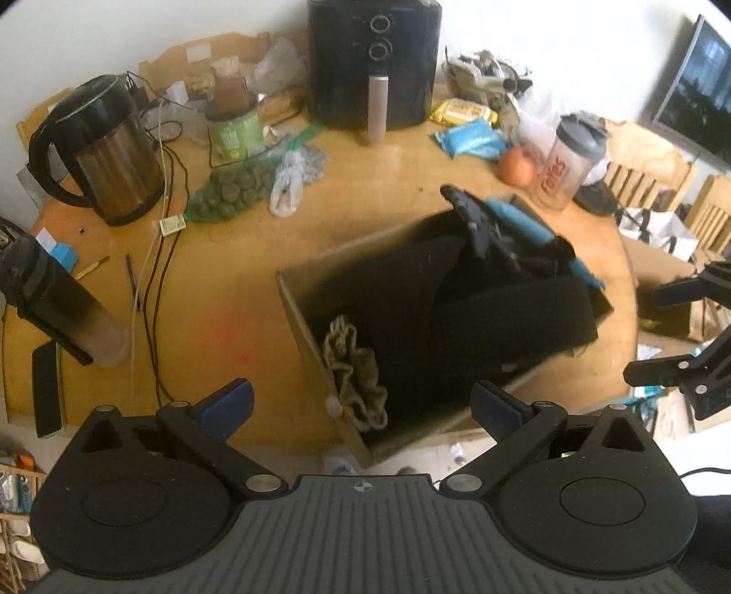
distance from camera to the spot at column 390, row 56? About 47.6cm.
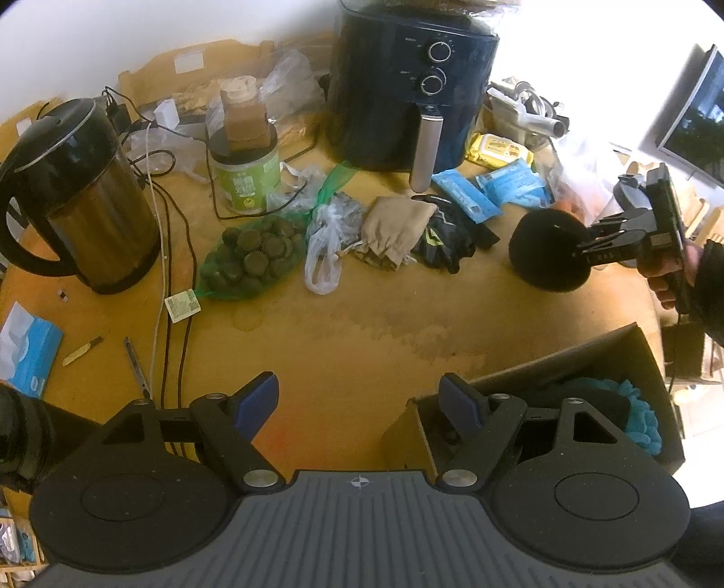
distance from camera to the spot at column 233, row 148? About 39.2cm.
